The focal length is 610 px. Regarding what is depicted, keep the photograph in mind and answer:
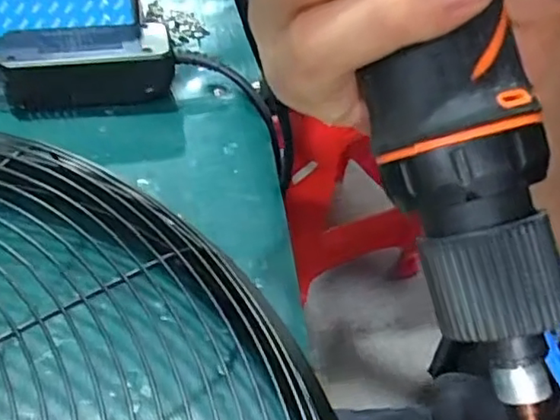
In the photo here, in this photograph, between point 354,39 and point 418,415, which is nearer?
point 354,39

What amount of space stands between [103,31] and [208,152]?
4.81 inches

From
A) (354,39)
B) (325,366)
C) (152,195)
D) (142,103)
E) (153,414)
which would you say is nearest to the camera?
(354,39)

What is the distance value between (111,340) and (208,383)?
5.2cm

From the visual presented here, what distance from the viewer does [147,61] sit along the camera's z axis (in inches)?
15.75

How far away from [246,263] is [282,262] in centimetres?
2.0

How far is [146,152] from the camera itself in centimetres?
38.5

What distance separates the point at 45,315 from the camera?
0.292 metres

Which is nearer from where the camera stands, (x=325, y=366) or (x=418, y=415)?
(x=418, y=415)

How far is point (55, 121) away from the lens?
1.315 ft

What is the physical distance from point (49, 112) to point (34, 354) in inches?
7.33

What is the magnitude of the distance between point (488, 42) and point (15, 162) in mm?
303

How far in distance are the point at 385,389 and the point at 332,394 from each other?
95 millimetres

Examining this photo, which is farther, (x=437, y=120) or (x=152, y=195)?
(x=152, y=195)

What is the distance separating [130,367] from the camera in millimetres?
286

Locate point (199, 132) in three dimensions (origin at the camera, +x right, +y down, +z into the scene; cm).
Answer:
(-5.4, -5.2, 40.5)

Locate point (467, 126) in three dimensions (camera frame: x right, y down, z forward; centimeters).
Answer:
(4.2, -1.9, 14.3)

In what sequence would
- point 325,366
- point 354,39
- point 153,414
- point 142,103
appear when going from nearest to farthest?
point 354,39 < point 153,414 < point 142,103 < point 325,366

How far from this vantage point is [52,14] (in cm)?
41.1

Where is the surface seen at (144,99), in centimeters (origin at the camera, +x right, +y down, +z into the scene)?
(-9.5, -7.8, 41.9)

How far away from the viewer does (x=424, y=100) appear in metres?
0.145

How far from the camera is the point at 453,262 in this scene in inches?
6.09

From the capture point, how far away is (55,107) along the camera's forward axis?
0.403 meters
